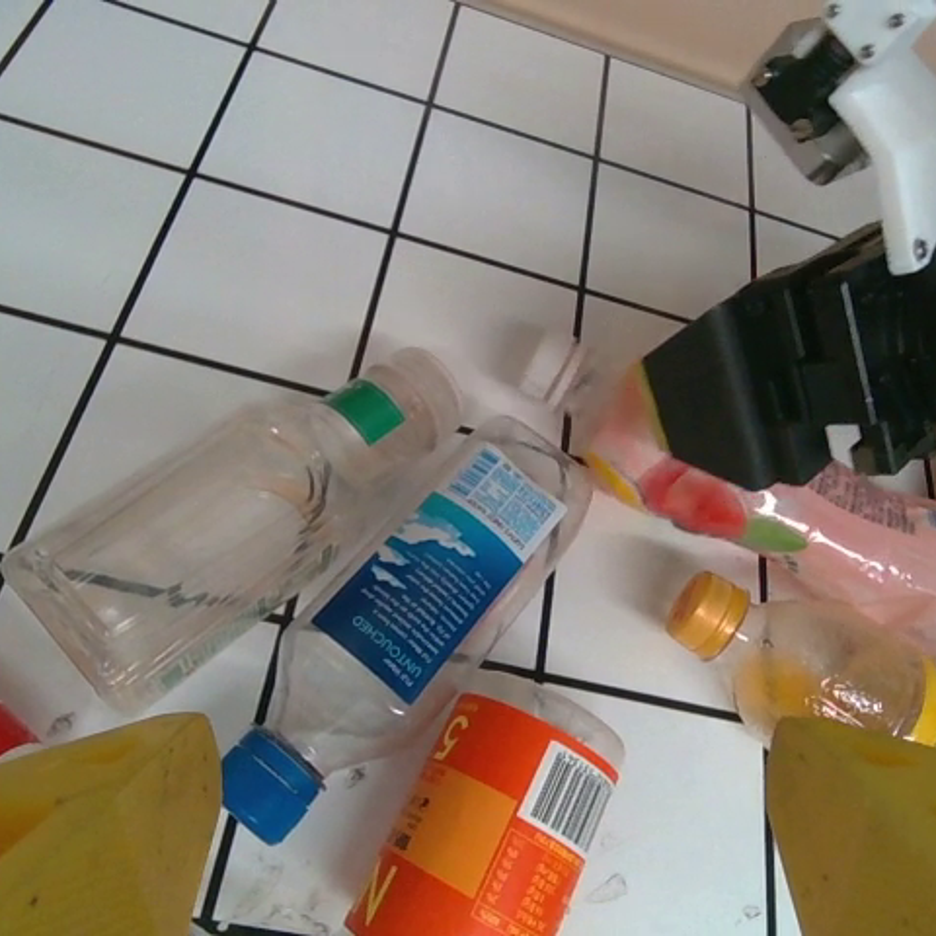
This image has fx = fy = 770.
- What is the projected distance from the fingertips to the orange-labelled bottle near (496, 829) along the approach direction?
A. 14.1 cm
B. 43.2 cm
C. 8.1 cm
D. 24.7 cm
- C.
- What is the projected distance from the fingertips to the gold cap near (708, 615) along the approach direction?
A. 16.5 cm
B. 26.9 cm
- A.
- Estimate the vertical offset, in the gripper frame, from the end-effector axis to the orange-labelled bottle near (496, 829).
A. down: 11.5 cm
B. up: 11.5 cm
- A.
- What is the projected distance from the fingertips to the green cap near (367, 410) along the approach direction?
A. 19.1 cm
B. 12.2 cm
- A.
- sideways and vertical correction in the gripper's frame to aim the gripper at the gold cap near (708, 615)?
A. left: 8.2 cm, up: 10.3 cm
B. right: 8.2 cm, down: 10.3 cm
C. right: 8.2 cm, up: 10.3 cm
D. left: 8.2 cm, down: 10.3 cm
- B.
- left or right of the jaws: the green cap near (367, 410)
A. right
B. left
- B.
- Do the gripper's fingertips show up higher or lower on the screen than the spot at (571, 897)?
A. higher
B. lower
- A.
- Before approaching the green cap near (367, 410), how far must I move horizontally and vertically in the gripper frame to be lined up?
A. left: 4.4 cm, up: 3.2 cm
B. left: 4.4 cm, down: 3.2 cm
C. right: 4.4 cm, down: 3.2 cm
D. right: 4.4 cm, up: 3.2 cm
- B.
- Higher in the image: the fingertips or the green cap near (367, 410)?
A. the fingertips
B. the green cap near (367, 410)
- B.
